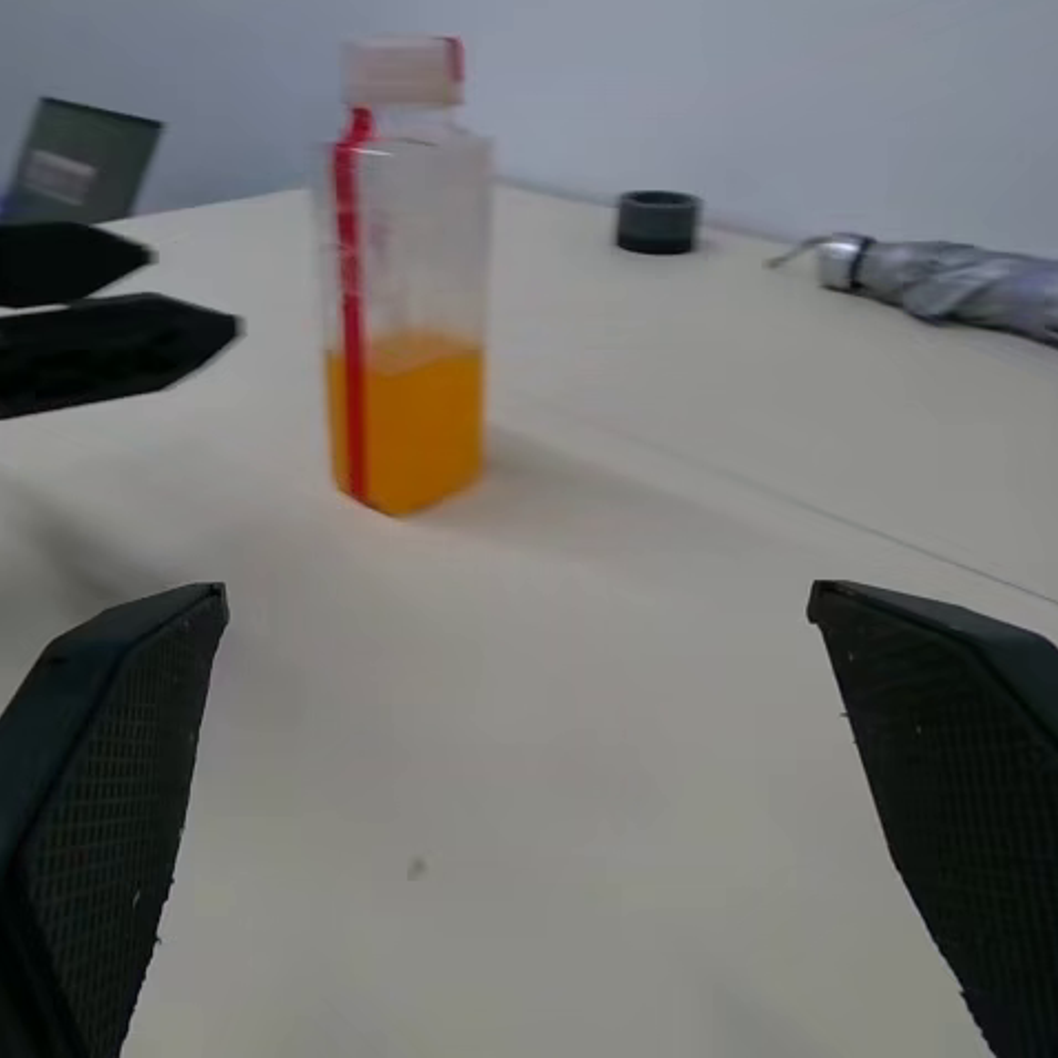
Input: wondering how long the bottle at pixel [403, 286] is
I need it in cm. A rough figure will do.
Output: That's around 17 centimetres.
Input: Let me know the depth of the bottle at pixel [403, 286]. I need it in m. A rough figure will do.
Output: Somewhere near 0.31 metres.
